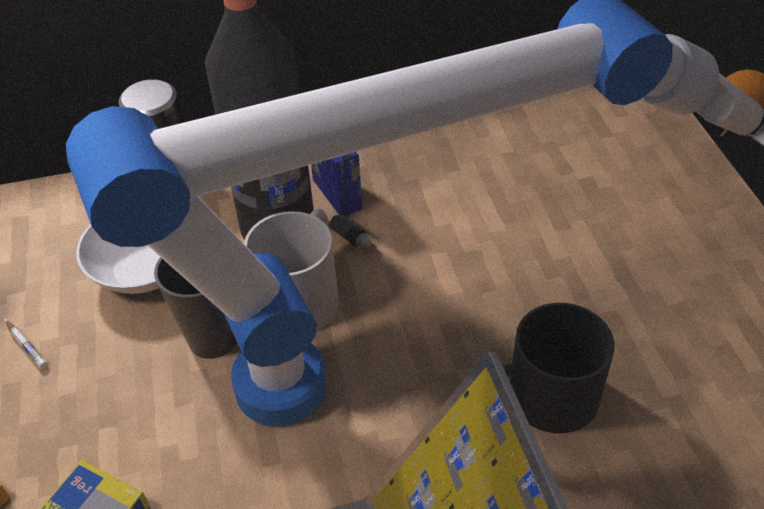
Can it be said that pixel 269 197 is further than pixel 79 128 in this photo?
Yes

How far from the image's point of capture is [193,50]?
4.147ft

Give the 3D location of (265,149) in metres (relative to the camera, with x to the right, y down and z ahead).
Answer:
(-0.084, -0.076, 0.643)

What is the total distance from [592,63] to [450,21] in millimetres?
624

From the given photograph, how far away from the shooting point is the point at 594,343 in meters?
0.852

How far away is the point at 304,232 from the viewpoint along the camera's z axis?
940 millimetres

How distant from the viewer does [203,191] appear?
64.3 cm

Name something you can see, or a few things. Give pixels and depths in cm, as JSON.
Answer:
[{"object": "plug", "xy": [350, 231], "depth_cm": 100.9}]

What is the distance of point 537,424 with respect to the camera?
0.845 metres

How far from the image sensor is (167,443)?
853 mm

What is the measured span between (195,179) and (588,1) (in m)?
0.376

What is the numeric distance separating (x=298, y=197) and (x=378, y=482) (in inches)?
13.31

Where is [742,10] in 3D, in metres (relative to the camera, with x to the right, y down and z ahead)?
(1.205, -0.816, 2.988)

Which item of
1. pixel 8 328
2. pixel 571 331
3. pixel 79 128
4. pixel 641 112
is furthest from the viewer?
pixel 641 112

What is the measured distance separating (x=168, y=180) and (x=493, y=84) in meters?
0.268

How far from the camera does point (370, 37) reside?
1.318 meters

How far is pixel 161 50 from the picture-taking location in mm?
1252

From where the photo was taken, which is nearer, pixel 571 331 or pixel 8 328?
pixel 571 331
